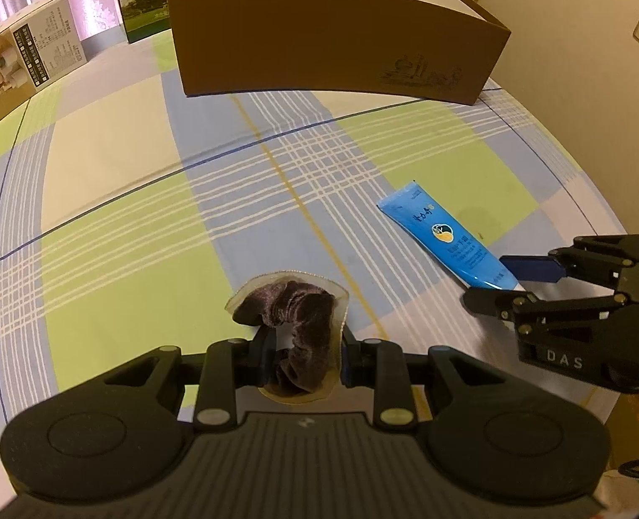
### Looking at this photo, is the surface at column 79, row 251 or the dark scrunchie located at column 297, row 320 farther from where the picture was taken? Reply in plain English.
It's the surface at column 79, row 251.

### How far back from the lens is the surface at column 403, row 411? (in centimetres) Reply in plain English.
Estimated at 6.4 cm.

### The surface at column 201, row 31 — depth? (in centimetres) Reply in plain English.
I'd estimate 21.0 cm.

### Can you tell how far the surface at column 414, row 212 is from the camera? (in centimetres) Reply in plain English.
I'd estimate 22.9 cm.

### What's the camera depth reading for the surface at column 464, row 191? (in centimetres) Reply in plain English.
It's roughly 25.7 cm from the lens.

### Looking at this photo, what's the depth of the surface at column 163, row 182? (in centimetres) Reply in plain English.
Estimated at 22.7 cm.

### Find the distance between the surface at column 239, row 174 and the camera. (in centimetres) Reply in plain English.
23.9 cm from the camera.

